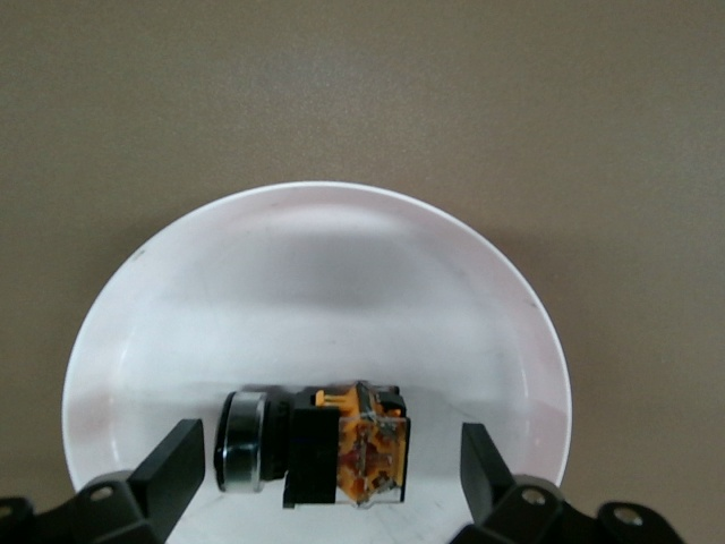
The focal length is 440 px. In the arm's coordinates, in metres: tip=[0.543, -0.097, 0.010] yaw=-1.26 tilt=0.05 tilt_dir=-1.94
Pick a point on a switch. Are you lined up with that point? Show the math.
Switch: at (340, 456)
Where the gripper would land: (336, 433)
Gap right in the picture ≈ 0.002 m
Gap up in the picture ≈ -0.002 m
Picture right, in the arm's axes = (cos(yaw), sin(yaw)) = (cos(-1.26), sin(-1.26)) = (0.306, -0.952)
Picture up, in the arm's axes = (-sin(yaw), cos(yaw)) = (0.952, 0.306)
Move = gap right × picture right + gap up × picture up = 0.002 × (0.306, -0.952) + (-0.002) × (0.952, 0.306) = (-0.001, -0.003) m
Goal = tip + move = (0.543, -0.097) + (-0.001, -0.003) = (0.542, -0.100) m
Length of the move = √((-0.001)² + (-0.003)²) = 0.003 m
Lined up (within 0.02 m)? 0.003 < 0.02, so yes
